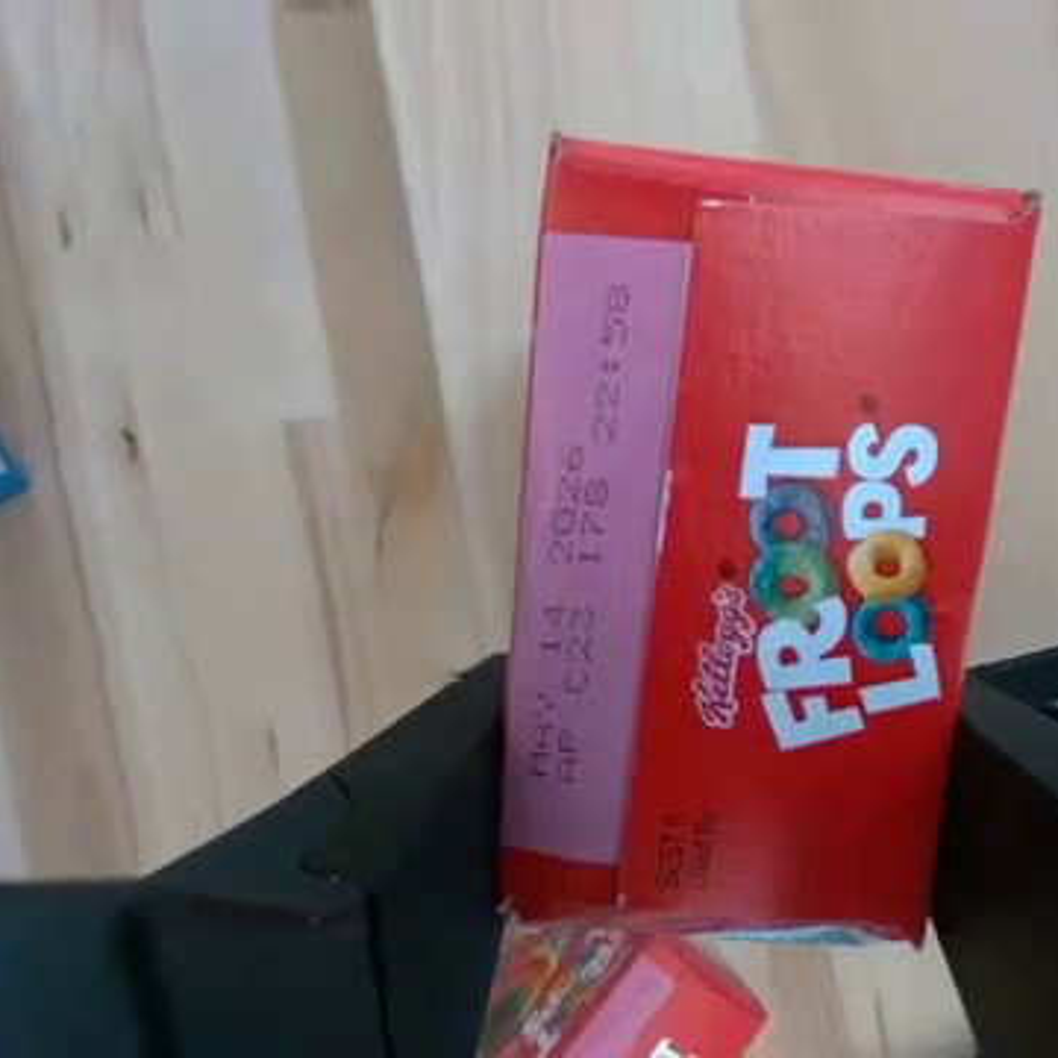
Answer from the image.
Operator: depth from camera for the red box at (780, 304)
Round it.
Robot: 3 inches
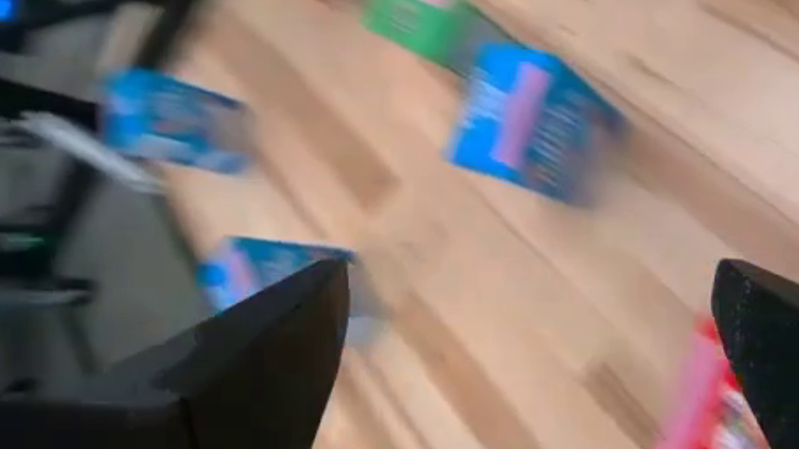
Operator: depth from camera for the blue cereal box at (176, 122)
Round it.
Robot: 22 inches
